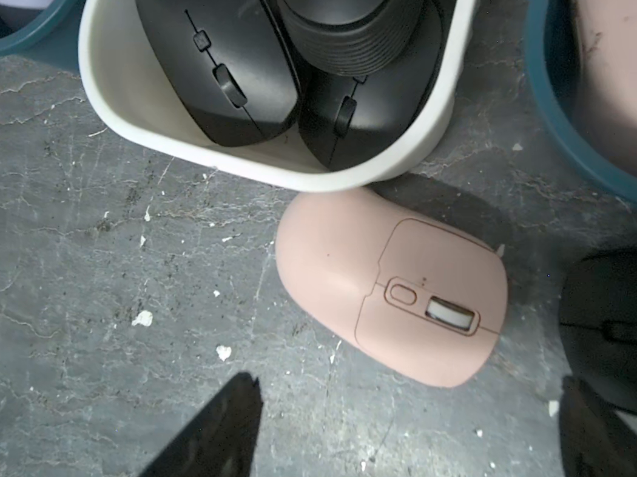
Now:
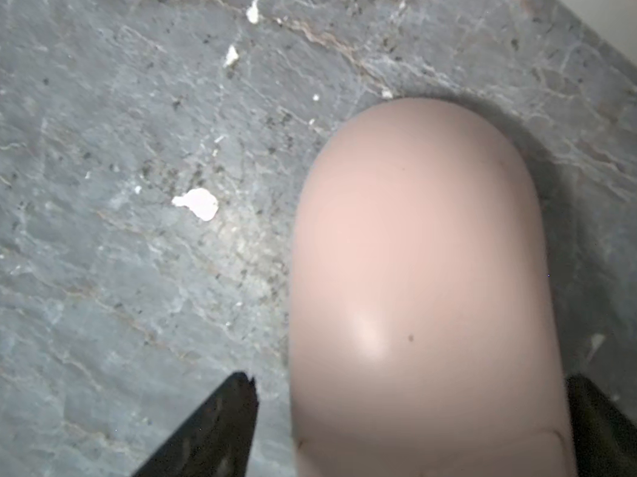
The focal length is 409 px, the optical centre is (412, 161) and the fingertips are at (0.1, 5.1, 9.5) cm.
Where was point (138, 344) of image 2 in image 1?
[131, 409]
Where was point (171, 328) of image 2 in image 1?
[145, 392]
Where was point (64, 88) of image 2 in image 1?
[73, 293]
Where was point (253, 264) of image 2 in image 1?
[175, 337]
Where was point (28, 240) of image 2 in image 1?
[69, 379]
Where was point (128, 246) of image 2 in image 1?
[116, 358]
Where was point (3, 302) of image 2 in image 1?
[63, 421]
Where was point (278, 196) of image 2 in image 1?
[178, 296]
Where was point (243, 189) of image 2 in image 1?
[161, 301]
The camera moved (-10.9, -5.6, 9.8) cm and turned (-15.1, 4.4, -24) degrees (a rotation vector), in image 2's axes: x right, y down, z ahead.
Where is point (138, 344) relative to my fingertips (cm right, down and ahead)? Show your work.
Match in image 1: (131, 409)
Lens distortion: small
With the camera's turn undone = (131, 409) rotated by (15.1, -4.4, 24) degrees = (53, 159)
Parallax in y = 159 - 344 = -185 px
Pixels from centre = 159 - 161 = -2 px
Depth = (focal length * move down - pixels from centre * move ahead) / parallax = (409 * (-5.6) - (-2) * 9.8) / (-185) = (-2290.4 - (-19.6)) / (-185) = -2270.8 / (-185) = 12.3 cm
Right of the camera ≈ -8.2 cm
Down from the camera ≈ 5.2 cm
From the fingertips = (right, down, depth) - fingertips = (-8.2, 5.2, 12.3) - (0.1, 5.1, 9.5) = (-8.3, 0.1, 2.8) cm
Between the fingers? no
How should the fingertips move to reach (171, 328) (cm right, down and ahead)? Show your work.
Match in image 1: (145, 392)
Lens distortion: small
With the camera's turn undone = (145, 392) rotated by (15.1, -4.4, 24) degrees = (70, 150)
Parallax in y = 150 - 328 = -178 px
Pixels from centre = 150 - 161 = -11 px
Depth = (focal length * move down - pixels from centre * move ahead) / parallax = (409 * (-5.6) - (-11) * 9.8) / (-178) = (-2290.4 - (-107.8)) / (-178) = -2182.6 / (-178) = 12.3 cm
Right of the camera ≈ -7.3 cm
Down from the camera ≈ 4.7 cm
From the fingertips = (right, down, depth) - fingertips = (-7.3, 4.7, 12.3) - (0.1, 5.1, 9.5) = (-7.4, -0.4, 2.8) cm
Between the fingers? no
